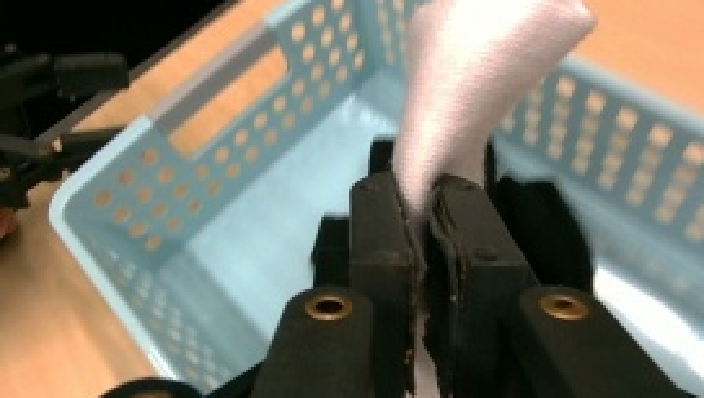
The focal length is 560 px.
Checking: how far is the surface at (x=392, y=259) from my camera right now? No need to be exact. Reply in plain English. Answer: It's 8 cm away.
Has the surface at (x=513, y=329) got more than 3 cm of space between it and the camera? Answer: Yes.
Say which is nearer to the lens: the surface at (x=562, y=171) or the surface at (x=107, y=280). Reply in plain English. Answer: The surface at (x=107, y=280) is closest.
At what distance from the camera does the surface at (x=531, y=220) appear? No need to be exact. Reply in plain English. Answer: It's roughly 26 cm from the lens.
Compare the depth of the surface at (x=604, y=161) and the surface at (x=6, y=89). Which is farther? Reply in plain English. Answer: The surface at (x=6, y=89) sits farther back.
